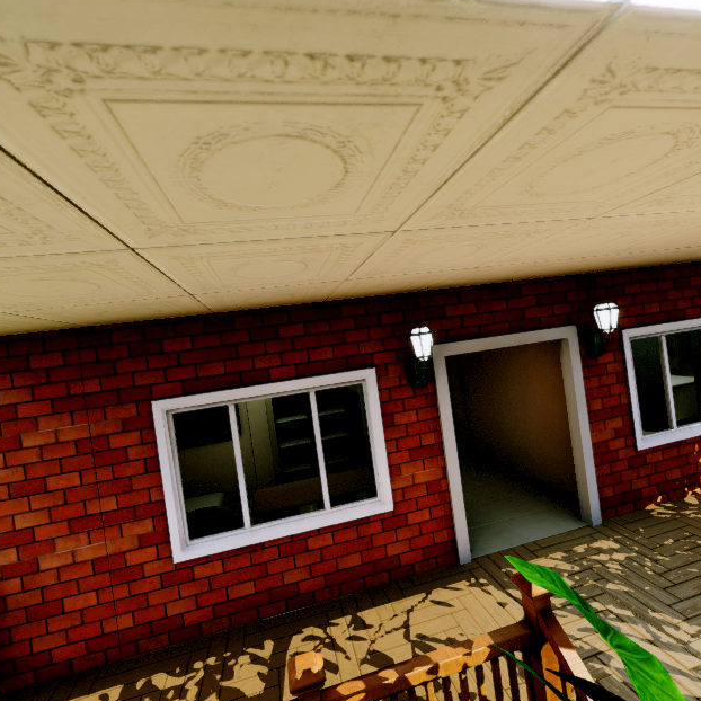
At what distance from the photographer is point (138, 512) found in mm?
3074

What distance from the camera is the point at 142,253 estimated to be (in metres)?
1.34

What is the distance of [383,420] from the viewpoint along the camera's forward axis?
3.56 m

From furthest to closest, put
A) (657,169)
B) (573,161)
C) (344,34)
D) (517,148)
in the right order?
(657,169) > (573,161) > (517,148) > (344,34)

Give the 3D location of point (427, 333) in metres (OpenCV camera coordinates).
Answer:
(0.71, -0.16, 3.31)

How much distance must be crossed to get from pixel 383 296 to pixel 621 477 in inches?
137

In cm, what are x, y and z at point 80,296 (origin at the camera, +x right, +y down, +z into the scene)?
(-143, -29, 190)

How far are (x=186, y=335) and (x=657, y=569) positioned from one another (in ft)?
15.4

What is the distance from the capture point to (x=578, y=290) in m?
4.08

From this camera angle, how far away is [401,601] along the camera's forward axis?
10.8 feet

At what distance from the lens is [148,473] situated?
3095mm

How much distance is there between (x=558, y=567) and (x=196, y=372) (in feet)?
12.6

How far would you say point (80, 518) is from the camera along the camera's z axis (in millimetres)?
2980

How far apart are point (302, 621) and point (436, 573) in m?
1.35

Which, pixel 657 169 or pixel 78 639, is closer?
pixel 657 169

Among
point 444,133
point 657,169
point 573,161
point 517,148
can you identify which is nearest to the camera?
point 444,133

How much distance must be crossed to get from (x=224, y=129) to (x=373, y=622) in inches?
144

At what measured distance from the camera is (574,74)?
2.19ft

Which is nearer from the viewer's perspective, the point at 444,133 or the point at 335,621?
the point at 444,133

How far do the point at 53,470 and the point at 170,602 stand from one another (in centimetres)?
149

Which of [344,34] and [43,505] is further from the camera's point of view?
[43,505]

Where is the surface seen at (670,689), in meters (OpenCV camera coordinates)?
(0.75, 0.79, 0.86)

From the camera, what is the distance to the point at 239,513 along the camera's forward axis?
3.82 m
